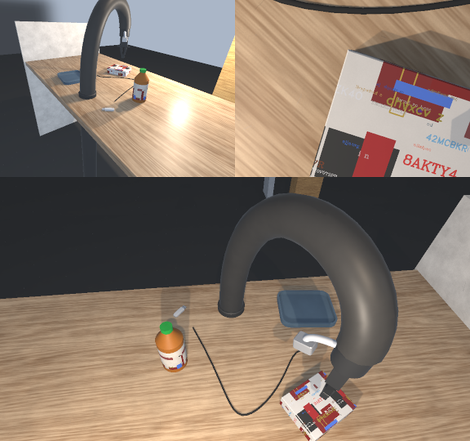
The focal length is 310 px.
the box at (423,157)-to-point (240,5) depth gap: 40mm
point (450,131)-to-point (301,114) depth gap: 49mm
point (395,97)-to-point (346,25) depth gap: 36mm
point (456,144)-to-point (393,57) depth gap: 36mm
